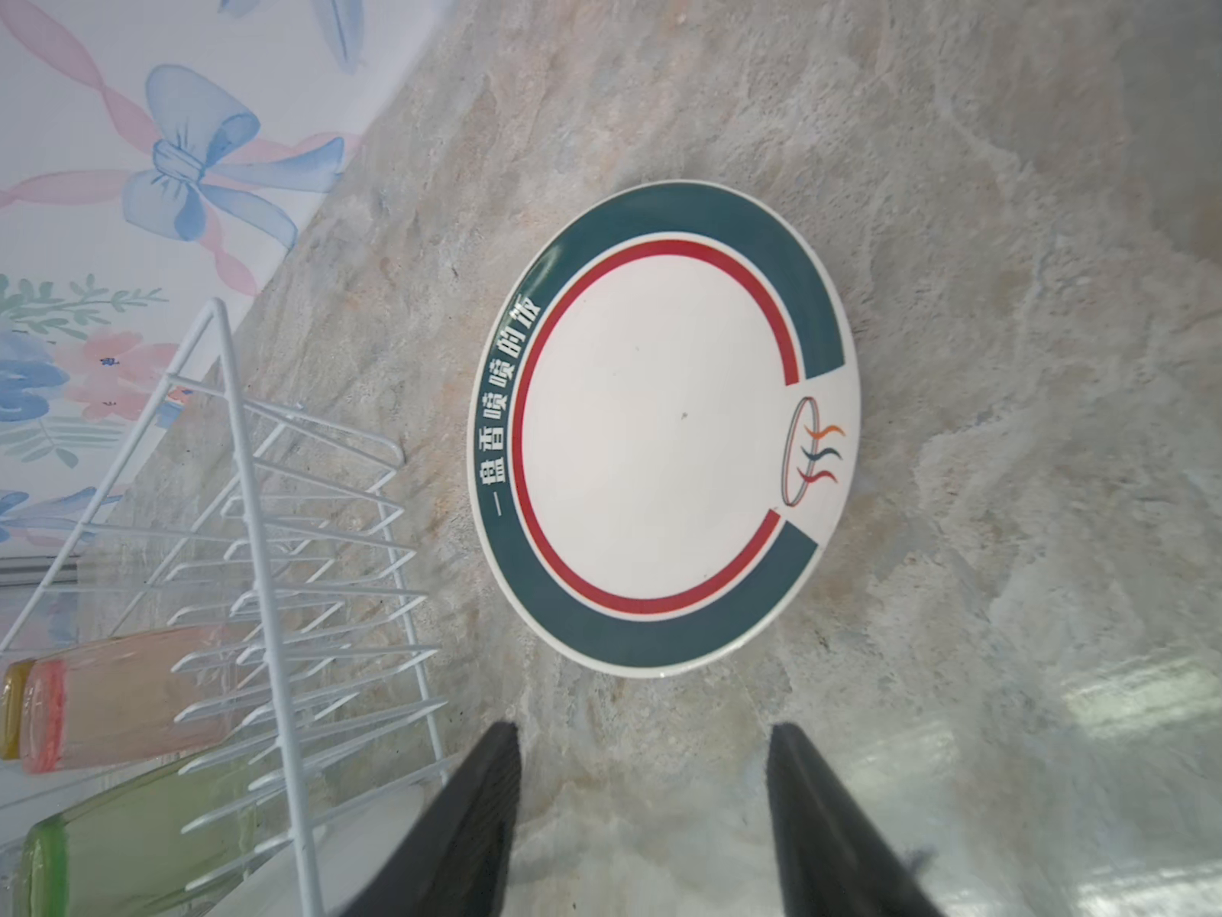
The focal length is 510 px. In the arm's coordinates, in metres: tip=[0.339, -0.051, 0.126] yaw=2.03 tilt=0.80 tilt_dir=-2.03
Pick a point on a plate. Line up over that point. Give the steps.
Plate: pixel (663, 422)
Spot straight below the gripper: (800, 642)
Offset right in the picture ~ -0.050 m
Offset up in the picture ~ 0.082 m
Picture right, in the arm's axes = (cos(yaw), sin(yaw)) = (cos(2.03), sin(2.03)) = (-0.443, 0.896)
Picture up, in the arm's axes = (-sin(yaw), cos(yaw)) = (-0.896, -0.443)
Move = offset right * picture right + offset up * picture up = -0.050 * (-0.443, 0.896) + 0.082 * (-0.896, -0.443) = (-0.051, -0.081) m
New position = tip + move = (0.339, -0.051) + (-0.051, -0.081) = (0.288, -0.132) m
Distance to move = sqrt((-0.051)**2 + (-0.081)**2) = 0.096 m
Lined up before the move (within 0.02 m)? 0.096 >= 0.02, so no
